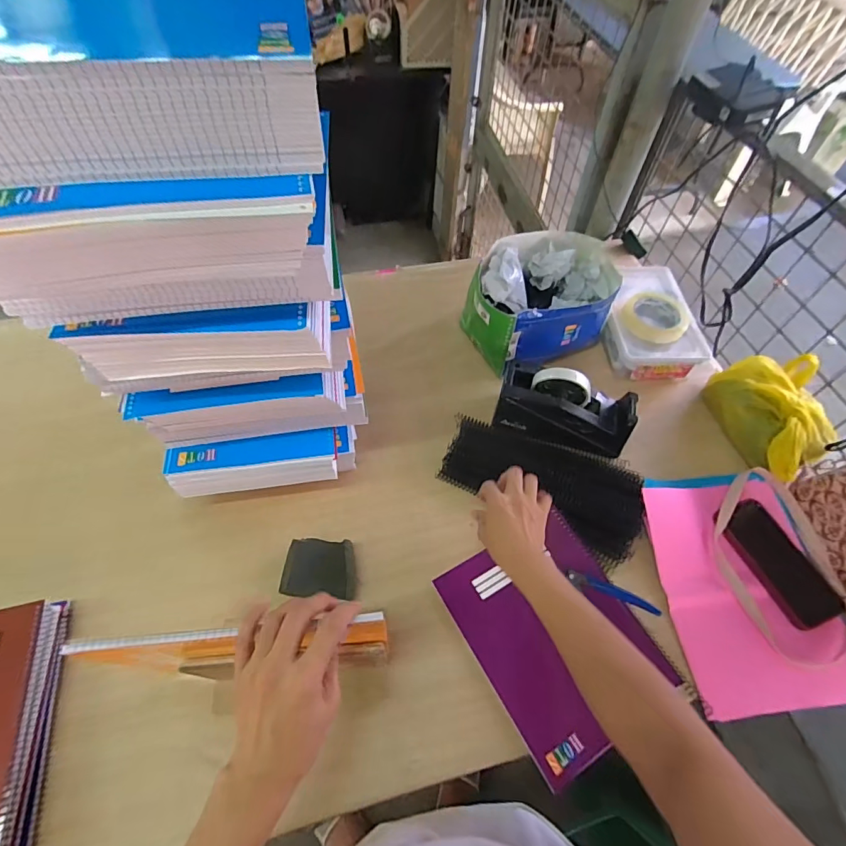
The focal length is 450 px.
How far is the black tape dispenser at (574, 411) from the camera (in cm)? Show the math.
Edge pixels: (501, 387), (634, 428)
True span ≈ 20.6 cm
Span in pixels = √((634 − 501)² + (428 − 387)²) = 139 px
Distance from the camera = focal length × true span / span in pixels = 450 × 20.6 / 139 = 66.7 cm
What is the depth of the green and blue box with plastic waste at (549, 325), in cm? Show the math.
Edge pixels: (465, 301), (613, 301)
True span ≈ 25.6 cm
Span in pixels = 613 − 465 = 148 px
Distance from the camera = focal length × true span / span in pixels = 450 × 25.6 / 148 = 77.8 cm
